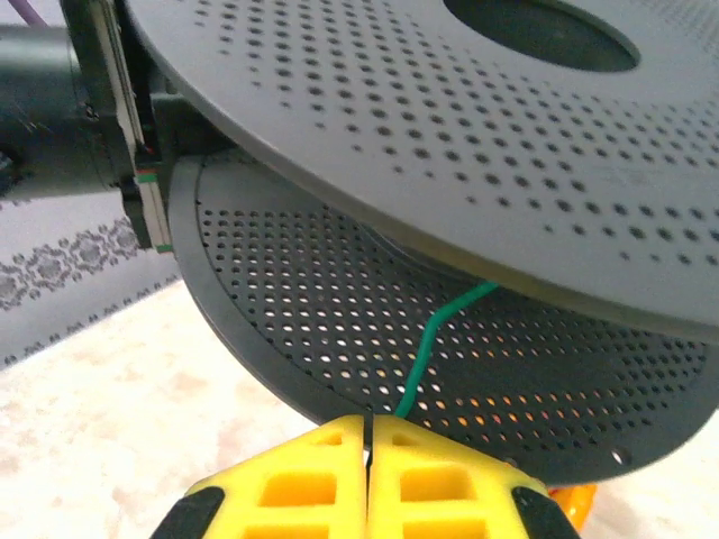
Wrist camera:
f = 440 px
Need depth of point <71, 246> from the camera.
65.4 cm.
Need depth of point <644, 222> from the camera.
6.0 cm.
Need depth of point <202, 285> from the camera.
11.8 cm.
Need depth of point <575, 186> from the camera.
6.4 cm.
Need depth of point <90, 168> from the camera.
14.6 cm.
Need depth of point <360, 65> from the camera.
7.0 cm.
